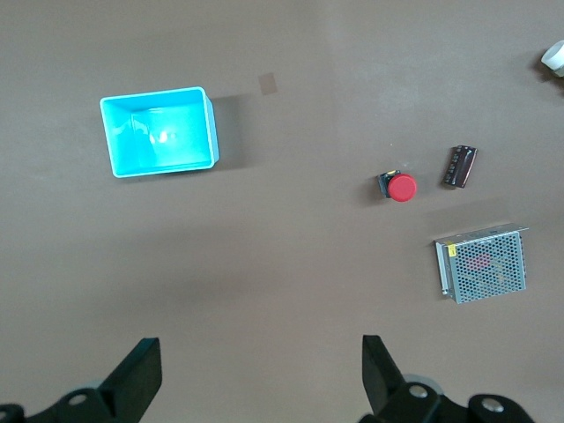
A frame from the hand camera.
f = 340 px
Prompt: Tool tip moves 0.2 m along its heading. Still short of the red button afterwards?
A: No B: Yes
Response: B

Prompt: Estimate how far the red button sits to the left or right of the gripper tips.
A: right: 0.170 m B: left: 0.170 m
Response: A

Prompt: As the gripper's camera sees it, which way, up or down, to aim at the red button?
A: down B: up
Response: B

